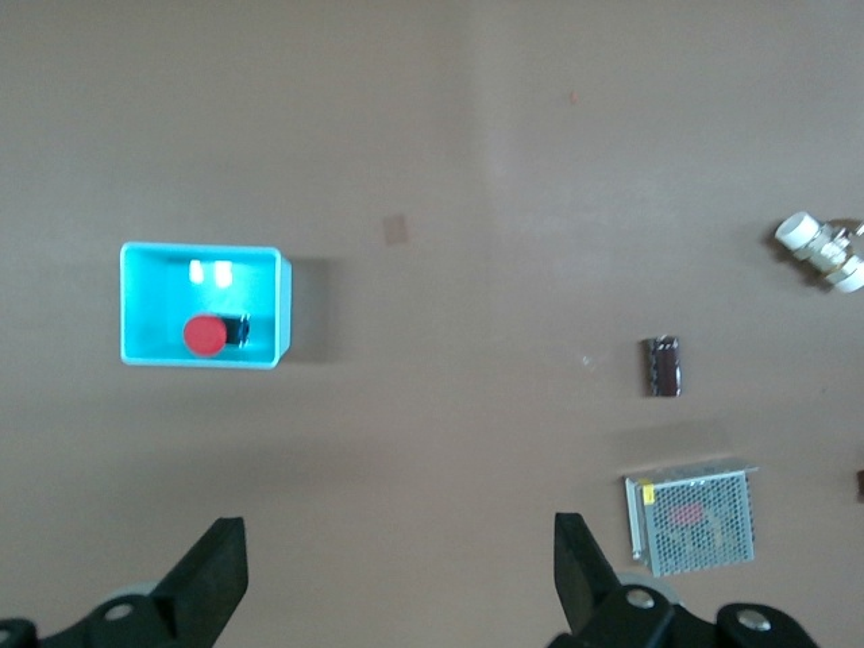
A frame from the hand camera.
If the red button at pixel 205,334 were slid sideways to the farther side edge of the photo, which edge would it reach, left or right?
Answer:
right
Would the cyan box at pixel 172,282 sit on the right once the photo is rotated through 180 degrees?
Answer:
yes
If this photo were flipped top-to-bottom, on which side of centre would the red button at pixel 205,334 be: left or right?
Answer:
left
